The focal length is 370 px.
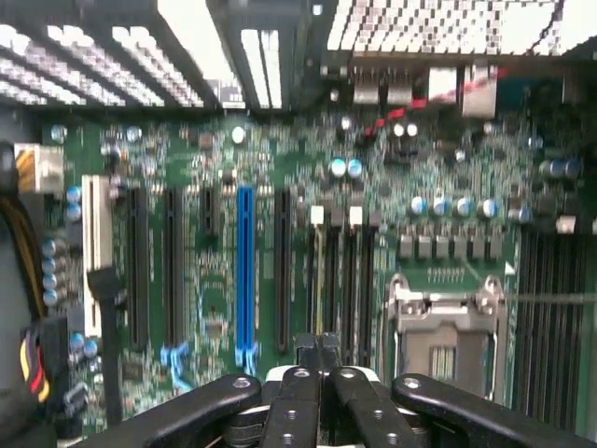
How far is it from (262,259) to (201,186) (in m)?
0.055

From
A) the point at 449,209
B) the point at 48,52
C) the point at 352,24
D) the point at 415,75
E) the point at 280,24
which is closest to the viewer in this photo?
the point at 280,24

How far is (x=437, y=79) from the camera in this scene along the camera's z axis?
0.592 feet

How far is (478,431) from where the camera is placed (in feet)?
0.280

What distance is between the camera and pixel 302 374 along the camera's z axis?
10.9cm

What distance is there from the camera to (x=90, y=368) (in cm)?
21.0

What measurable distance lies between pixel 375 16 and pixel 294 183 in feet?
0.309

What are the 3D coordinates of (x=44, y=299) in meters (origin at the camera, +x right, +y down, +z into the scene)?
(-0.140, 0.039, 0.201)

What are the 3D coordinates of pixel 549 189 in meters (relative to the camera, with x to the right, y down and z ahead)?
(0.148, -0.023, 0.213)

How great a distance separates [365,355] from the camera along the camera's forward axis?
21.3 centimetres

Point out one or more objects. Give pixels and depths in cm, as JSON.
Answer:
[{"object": "empty processor socket", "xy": [444, 330], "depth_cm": 21.3}, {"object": "motherboard", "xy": [279, 167], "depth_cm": 20.9}]

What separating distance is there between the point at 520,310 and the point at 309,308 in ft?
0.414

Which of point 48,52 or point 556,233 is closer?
point 48,52

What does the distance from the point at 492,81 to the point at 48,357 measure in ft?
0.881

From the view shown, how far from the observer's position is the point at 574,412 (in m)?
0.219

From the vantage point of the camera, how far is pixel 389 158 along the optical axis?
0.669 feet

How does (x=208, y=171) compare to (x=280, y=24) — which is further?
(x=208, y=171)

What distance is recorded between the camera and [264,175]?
20.8 centimetres
